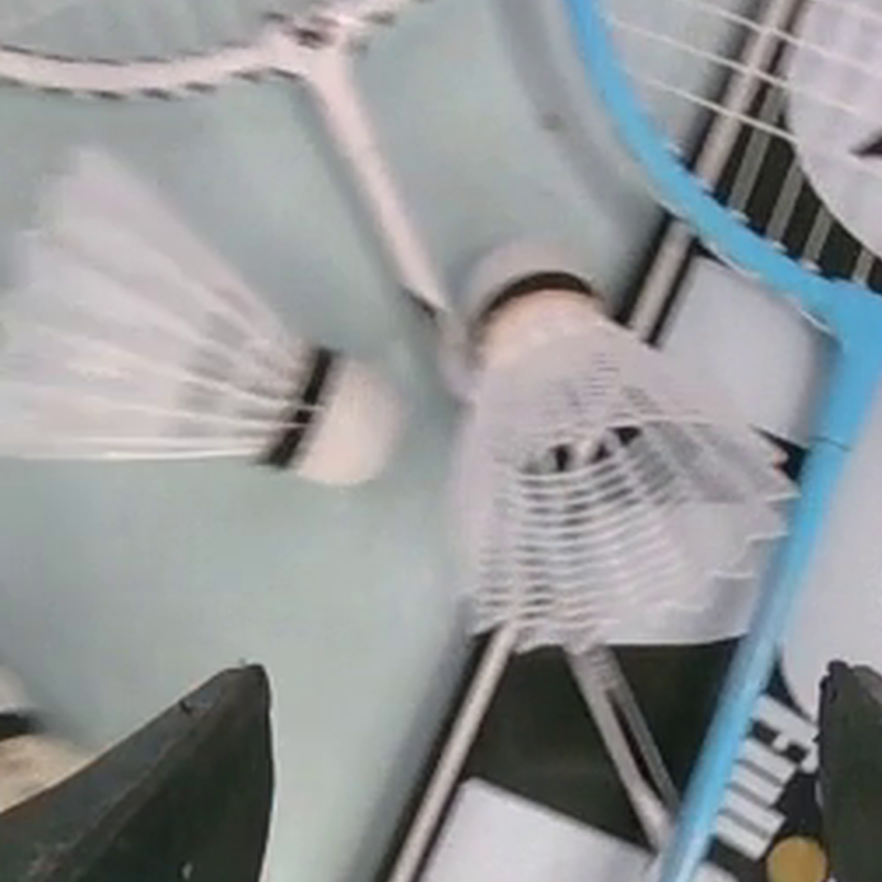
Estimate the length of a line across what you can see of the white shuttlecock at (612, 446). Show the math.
Physical span ≈ 6.3 cm
Edge pixels: (456, 446), (771, 446)
Apparent span = 771 - 456 = 315 px
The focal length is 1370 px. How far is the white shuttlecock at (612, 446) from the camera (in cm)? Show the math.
Distance = focal length × physical span / apparent span = 1370 × 6.3 / 315 = 27.4 cm
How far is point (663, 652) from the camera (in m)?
0.276
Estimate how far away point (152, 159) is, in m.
0.286
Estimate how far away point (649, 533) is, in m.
0.275
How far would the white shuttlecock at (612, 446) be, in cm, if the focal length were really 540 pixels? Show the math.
Distance = focal length × physical span / apparent span = 540 × 6.3 / 315 = 10.8 cm
